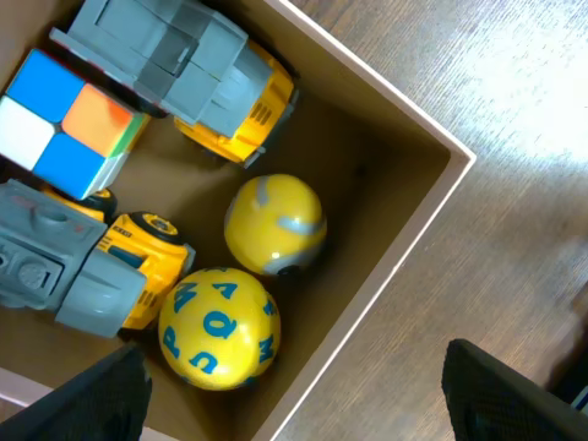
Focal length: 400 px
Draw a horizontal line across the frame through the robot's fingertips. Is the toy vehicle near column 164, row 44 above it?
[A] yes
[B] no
[A]
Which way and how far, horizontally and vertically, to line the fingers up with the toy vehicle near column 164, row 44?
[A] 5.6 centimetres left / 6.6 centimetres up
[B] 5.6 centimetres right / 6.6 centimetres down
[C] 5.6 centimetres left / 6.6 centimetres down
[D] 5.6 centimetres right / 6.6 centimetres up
[A]
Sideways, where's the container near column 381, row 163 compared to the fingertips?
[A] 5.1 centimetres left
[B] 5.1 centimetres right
[B]
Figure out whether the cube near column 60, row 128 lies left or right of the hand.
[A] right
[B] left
[B]
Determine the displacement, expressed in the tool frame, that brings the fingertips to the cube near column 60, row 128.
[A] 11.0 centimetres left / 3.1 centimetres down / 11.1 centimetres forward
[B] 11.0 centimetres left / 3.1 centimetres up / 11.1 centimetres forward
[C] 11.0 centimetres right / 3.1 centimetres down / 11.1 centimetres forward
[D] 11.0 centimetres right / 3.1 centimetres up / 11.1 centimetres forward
[B]
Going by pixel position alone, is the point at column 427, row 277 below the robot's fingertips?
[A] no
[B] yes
[A]
